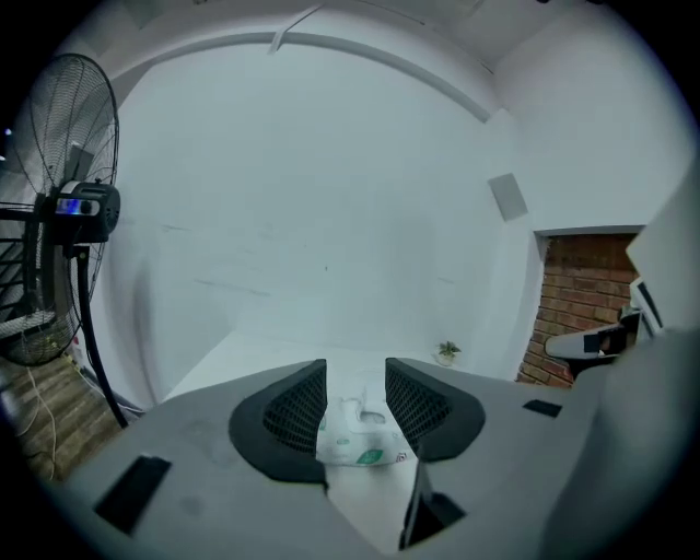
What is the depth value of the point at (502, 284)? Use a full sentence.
The point at (502, 284) appears at a camera distance of 63.6 centimeters.

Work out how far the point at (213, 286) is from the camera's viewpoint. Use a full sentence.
The z-distance from the camera to the point at (213, 286) is 41.1 centimeters.

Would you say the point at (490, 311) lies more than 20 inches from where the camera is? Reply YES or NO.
YES

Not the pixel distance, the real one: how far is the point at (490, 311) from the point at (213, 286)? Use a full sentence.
Between the point at (490, 311) and the point at (213, 286), the distance is 114.2 centimeters.

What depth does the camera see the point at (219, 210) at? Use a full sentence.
The point at (219, 210) lies at roughly 39.3 centimeters from the camera.

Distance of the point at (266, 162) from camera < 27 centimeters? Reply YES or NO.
NO

